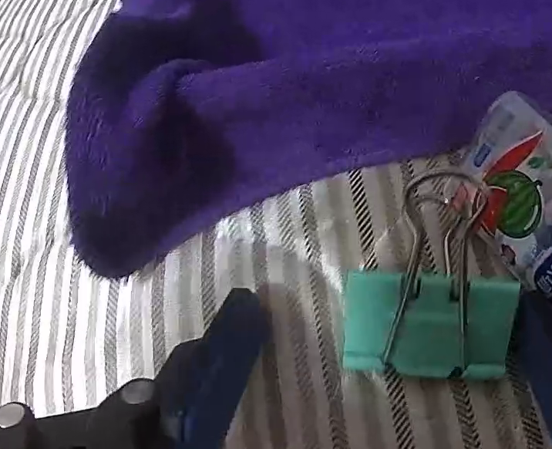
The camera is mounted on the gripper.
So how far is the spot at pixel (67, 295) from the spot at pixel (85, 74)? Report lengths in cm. Just about 7.3 cm.
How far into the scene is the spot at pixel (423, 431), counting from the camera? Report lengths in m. 0.105 m, roughly.
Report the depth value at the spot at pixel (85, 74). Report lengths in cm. Close to 10.8 cm.
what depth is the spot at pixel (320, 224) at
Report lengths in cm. Maybe 13.9 cm.
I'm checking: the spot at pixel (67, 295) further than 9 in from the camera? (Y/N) N
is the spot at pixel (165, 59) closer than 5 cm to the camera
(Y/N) N
